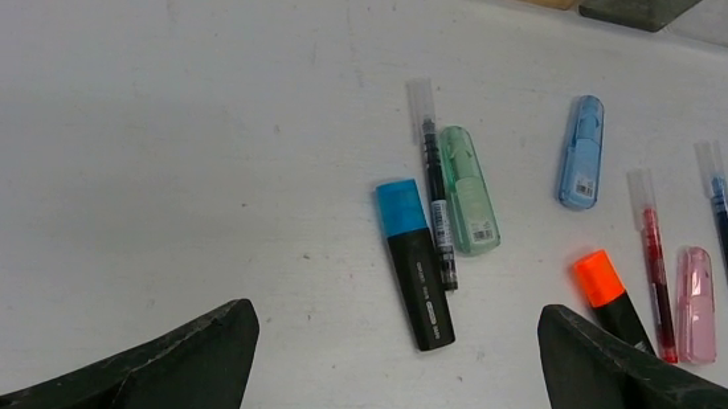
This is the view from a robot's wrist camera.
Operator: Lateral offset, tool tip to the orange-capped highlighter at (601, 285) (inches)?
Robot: About 5.1 in to the right, I think.
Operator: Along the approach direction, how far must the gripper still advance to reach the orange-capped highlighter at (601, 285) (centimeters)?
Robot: Still 12.4 cm.
